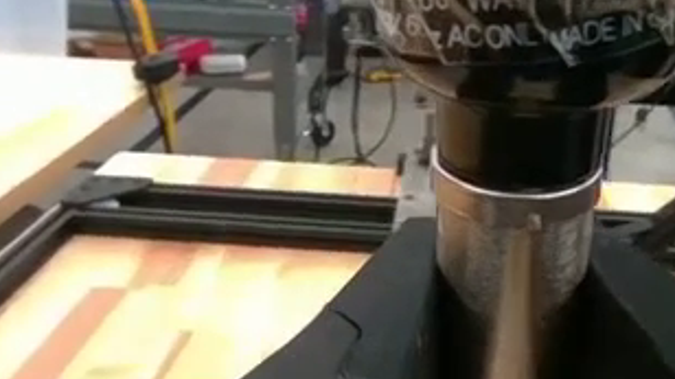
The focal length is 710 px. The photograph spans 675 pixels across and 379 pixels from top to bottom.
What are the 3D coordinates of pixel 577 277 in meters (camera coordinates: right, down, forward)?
(0.029, 0.011, 0.085)

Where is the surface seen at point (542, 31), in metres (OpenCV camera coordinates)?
(0.021, -0.016, 0.068)

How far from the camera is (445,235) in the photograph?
0.285ft

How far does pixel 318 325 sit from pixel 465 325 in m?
0.02

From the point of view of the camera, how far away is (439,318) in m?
0.09

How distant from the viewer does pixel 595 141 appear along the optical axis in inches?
3.10

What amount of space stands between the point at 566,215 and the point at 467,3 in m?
0.03

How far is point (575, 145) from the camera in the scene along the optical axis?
0.08 metres

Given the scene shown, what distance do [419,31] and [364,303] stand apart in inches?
1.16

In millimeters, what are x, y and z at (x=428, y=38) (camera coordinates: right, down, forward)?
(10, -16, 74)

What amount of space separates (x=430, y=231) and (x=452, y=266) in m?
0.01

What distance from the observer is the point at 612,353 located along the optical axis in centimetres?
7.9

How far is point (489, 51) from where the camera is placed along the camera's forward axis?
7.1 centimetres

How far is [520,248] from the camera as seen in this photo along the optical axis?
0.08m

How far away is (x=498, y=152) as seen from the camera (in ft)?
0.26

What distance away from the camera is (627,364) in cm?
7.5
